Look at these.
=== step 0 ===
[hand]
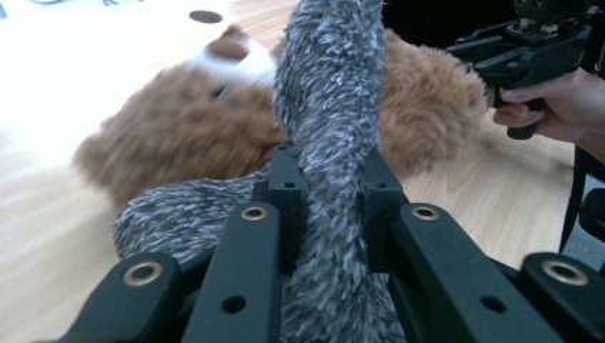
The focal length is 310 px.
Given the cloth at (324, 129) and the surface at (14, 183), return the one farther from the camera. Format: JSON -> {"result": "surface at (14, 183)"}
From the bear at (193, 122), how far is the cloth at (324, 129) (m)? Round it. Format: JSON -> {"result_m": 0.11}
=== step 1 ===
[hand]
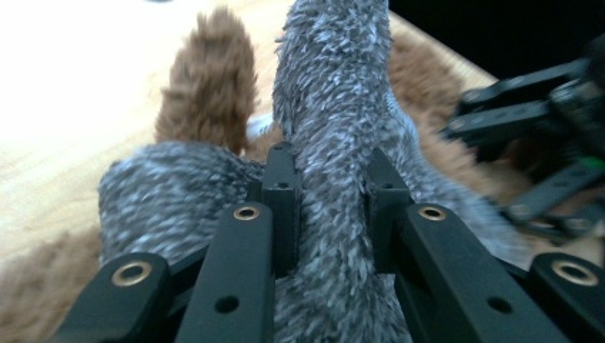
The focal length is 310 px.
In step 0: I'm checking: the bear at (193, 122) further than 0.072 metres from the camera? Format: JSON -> {"result": true}
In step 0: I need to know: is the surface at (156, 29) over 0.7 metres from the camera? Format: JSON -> {"result": false}
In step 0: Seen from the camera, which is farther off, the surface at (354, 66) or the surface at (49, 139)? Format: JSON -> {"result": "surface at (49, 139)"}
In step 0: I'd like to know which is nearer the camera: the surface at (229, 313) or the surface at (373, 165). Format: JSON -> {"result": "surface at (229, 313)"}
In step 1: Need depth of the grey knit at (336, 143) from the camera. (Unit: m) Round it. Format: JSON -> {"result_m": 0.09}
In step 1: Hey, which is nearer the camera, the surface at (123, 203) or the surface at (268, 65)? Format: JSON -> {"result": "surface at (123, 203)"}
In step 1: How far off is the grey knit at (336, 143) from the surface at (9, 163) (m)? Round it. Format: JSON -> {"result_m": 0.23}
